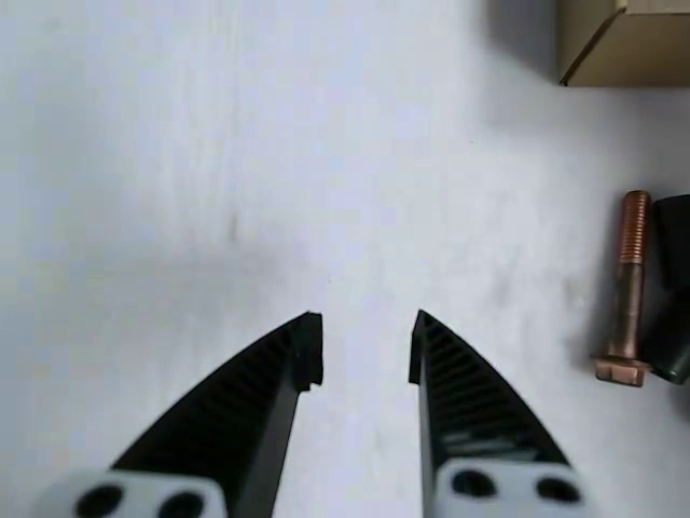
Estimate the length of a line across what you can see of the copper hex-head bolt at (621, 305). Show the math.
True size ≈ 7.3 cm
Opposite edges: (621, 383), (623, 198)
Apparent size = √((623 − 621)² + (383 − 198)²) = 185 px
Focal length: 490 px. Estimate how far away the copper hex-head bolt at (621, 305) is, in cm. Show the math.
Distance from the camera = focal length × true size ÷ apparent size = 490 × 7.3 ÷ 185 = 19.3 cm
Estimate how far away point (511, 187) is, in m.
0.20
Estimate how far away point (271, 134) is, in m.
0.22
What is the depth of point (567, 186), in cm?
20.2
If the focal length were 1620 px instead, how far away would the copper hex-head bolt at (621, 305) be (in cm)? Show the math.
Distance from the camera = focal length × true size ÷ apparent size = 1620 × 7.3 ÷ 185 = 63.9 cm
